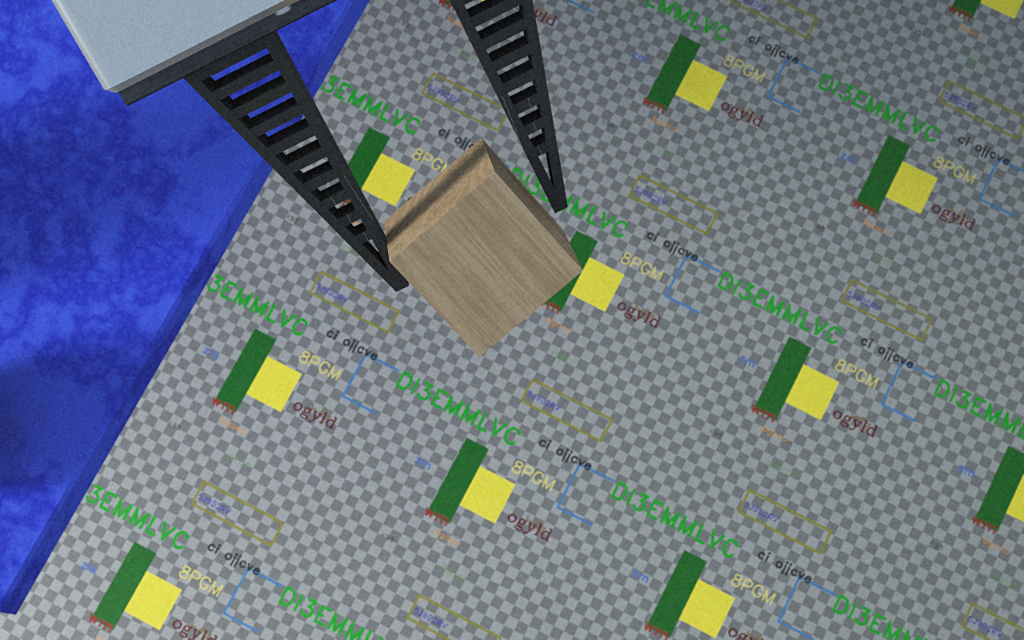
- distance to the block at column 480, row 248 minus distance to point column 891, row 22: -111.2 centimetres.
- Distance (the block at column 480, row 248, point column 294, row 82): 6.8 centimetres.
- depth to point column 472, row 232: 46.3 centimetres.
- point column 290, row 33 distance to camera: 87.5 centimetres.
